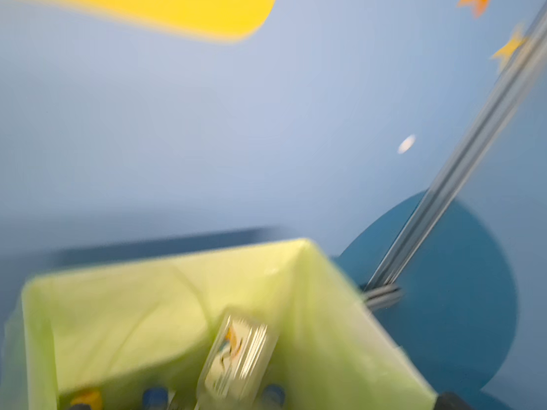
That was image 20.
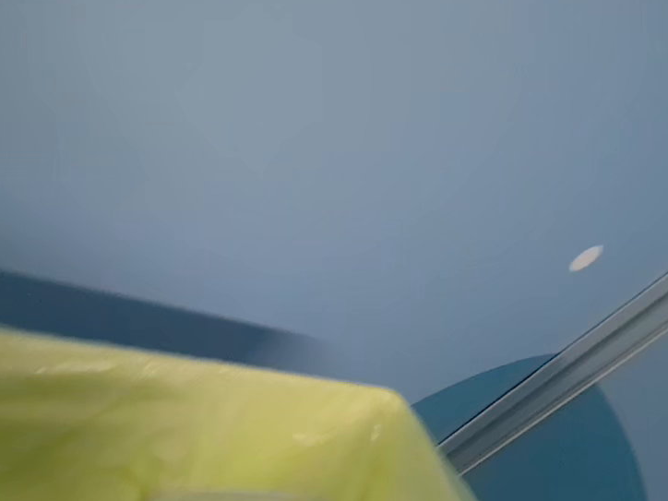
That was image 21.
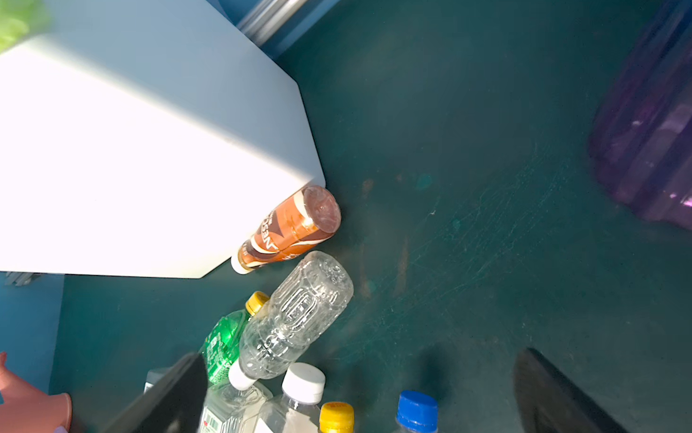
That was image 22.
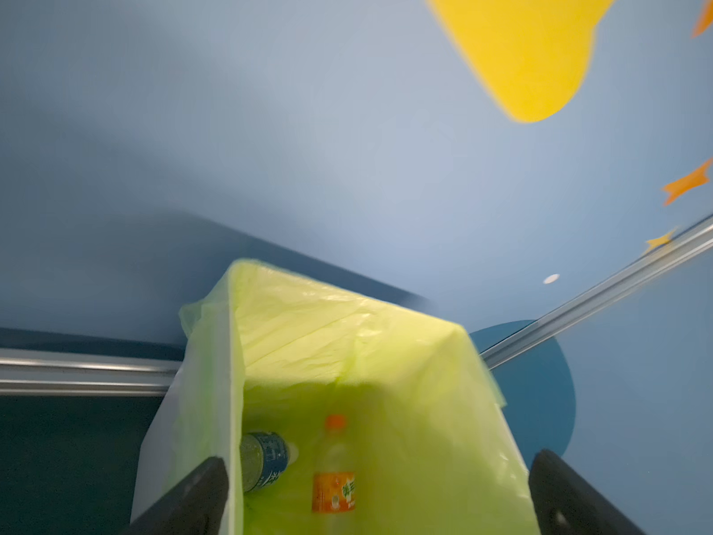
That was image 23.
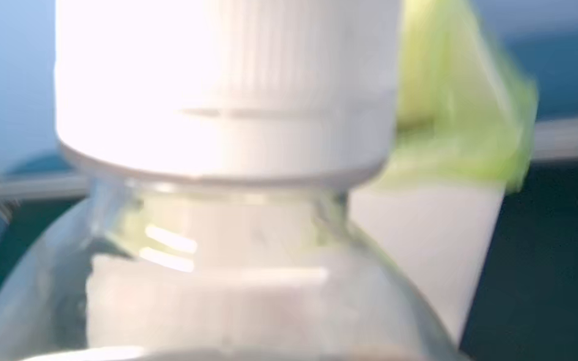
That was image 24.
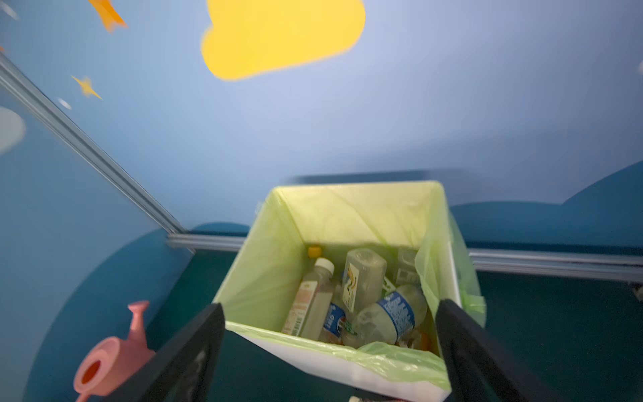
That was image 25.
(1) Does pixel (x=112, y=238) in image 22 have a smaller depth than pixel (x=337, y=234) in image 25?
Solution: yep
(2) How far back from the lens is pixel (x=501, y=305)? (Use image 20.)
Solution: 58.6 centimeters
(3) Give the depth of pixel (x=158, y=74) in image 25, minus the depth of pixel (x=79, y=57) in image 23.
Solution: 23.4 centimeters
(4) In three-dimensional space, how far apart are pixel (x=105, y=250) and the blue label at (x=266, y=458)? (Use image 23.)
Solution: 24.0 centimeters
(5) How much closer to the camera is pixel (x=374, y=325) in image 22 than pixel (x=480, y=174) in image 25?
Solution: 5.1 centimeters
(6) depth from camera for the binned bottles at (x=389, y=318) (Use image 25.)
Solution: 34.7 centimeters
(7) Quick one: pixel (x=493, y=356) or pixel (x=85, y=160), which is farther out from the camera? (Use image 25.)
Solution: pixel (x=85, y=160)
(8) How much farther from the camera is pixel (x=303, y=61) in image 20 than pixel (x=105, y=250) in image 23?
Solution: 6.6 centimeters
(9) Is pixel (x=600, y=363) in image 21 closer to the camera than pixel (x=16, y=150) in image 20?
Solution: nope
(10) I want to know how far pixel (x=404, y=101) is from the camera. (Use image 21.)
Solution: 27.8 centimeters
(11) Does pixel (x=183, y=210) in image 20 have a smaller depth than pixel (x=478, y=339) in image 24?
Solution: yep
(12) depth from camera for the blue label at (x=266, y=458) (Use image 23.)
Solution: 32.2 centimeters
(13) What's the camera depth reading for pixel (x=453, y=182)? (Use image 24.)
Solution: 27.8 centimeters
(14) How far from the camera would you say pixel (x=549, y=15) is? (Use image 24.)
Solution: 51.5 centimeters
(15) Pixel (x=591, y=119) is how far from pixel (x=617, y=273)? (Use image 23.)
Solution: 40.6 centimeters
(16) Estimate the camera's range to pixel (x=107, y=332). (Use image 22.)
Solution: 62.7 centimeters
